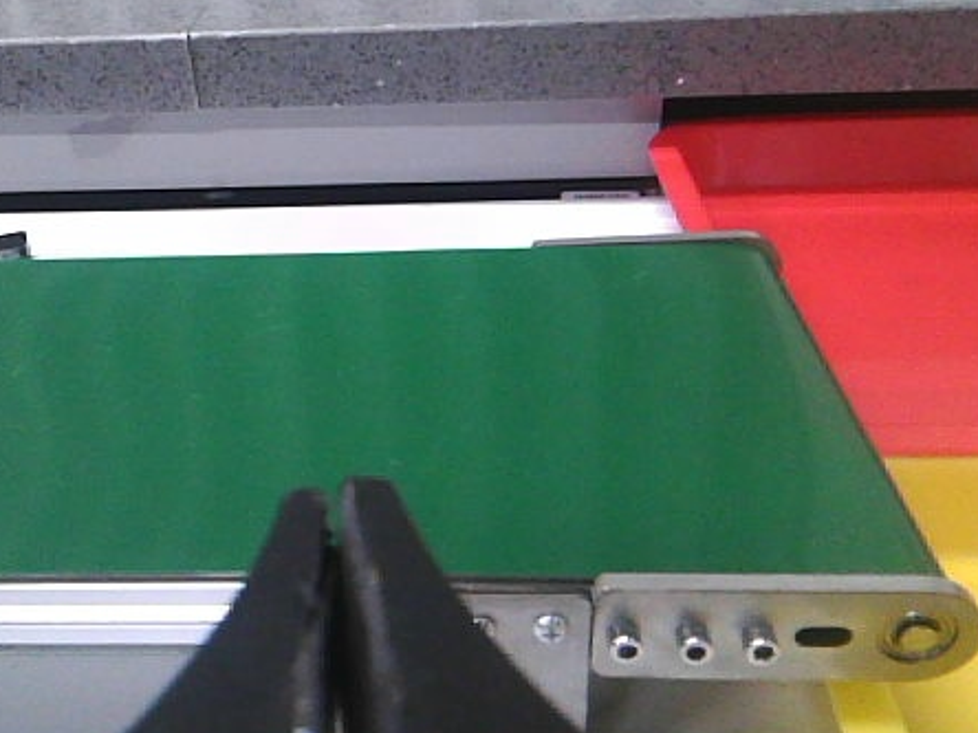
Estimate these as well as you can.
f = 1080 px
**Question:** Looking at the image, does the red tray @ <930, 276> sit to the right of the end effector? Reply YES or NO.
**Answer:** YES.

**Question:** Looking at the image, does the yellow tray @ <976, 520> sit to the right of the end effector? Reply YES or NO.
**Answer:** YES.

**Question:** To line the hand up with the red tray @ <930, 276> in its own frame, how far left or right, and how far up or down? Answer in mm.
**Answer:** Right 245 millimetres / down 90 millimetres.

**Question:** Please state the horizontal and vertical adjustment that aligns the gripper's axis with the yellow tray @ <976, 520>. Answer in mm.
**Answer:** Right 186 millimetres / down 110 millimetres.

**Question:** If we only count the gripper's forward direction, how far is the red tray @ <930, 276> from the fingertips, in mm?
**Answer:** About 331 millimetres.

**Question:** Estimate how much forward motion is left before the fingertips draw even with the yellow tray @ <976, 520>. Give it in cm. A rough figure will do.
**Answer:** About 18 centimetres.

